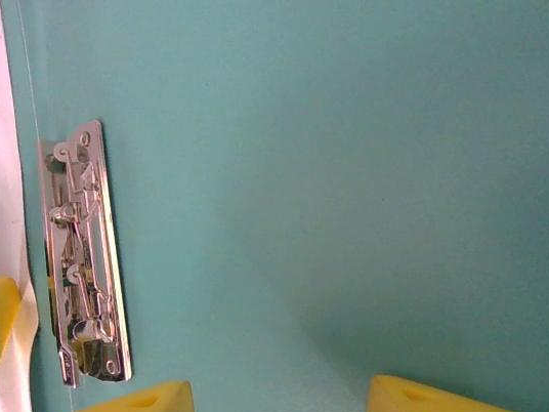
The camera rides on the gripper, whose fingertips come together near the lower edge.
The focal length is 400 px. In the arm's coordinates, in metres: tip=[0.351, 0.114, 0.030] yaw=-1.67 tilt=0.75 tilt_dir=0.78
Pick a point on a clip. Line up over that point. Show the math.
Clip: pixel (89, 330)
Spot straight below the gripper: (311, 381)
Gap right in the picture ~ -0.094 m
Gap up in the picture ~ 0.006 m
Picture right, in the arm's axes = (cos(yaw), sin(yaw)) = (cos(-1.67), sin(-1.67)) = (-0.099, -0.995)
Picture up, in the arm's axes = (-sin(yaw), cos(yaw)) = (0.995, -0.099)
Move = gap right * picture right + gap up * picture up = -0.094 * (-0.099, -0.995) + 0.006 * (0.995, -0.099) = (0.015, 0.093) m
New position = tip + move = (0.351, 0.114) + (0.015, 0.093) = (0.366, 0.207) m
Distance to move = sqrt(0.015**2 + 0.093**2) = 0.094 m
Already lined up (within 0.02 m)? 0.094 >= 0.02, so no
